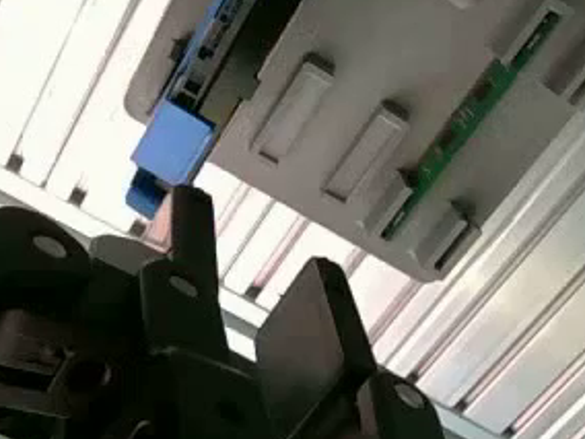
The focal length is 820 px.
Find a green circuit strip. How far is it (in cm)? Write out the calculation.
Position in the image: (487, 93)
Edge pixels: (381, 232), (550, 11)
Size in the image = sqrt((550 - 381)^2 + (232 - 11)^2) = 278 px
Real size: about 8.5 cm
Distance = focal length * real size / size in the image = 820 * 8.5 / 278 = 25.1 cm
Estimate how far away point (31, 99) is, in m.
0.300
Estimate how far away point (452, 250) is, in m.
0.289
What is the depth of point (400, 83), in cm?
26.1
